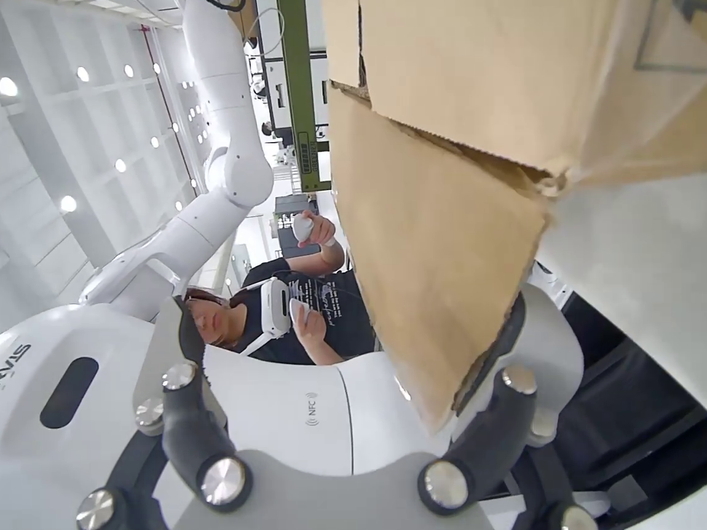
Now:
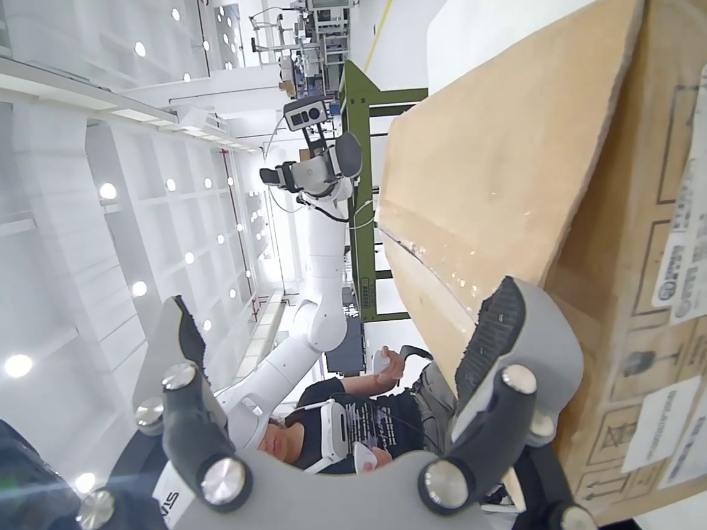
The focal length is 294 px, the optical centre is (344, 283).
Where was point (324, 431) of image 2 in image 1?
[264, 307]
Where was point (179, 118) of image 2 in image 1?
out of view
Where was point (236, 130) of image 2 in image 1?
[156, 0]
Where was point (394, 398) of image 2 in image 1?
[342, 274]
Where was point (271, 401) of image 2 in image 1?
[186, 262]
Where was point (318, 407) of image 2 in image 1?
[259, 285]
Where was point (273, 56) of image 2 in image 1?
out of view
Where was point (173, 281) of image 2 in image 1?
[106, 194]
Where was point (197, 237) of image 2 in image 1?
[126, 139]
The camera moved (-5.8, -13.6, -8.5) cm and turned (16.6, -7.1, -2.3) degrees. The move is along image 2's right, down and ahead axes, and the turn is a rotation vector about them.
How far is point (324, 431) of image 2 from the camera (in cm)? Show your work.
Match in image 1: (264, 307)
Lens distortion: small
With the camera's turn undone = (264, 307) rotated by (-16.6, 7.1, 2.3) degrees = (296, 393)
Shift in y = 393 - 431 = -38 px
Pixels from centre = 393 - 283 = 110 px
Depth = (focal length * move down - pixels from centre * move ahead) / shift = (294 * (-13.6) - 110 * (-8.5)) / (-38) = (-3998.4 - (-935)) / (-38) = -3063.4 / (-38) = 80.6 cm
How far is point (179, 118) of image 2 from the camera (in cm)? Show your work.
Match in image 1: out of view, so can't triangulate
Depth ≈ 511.8 cm
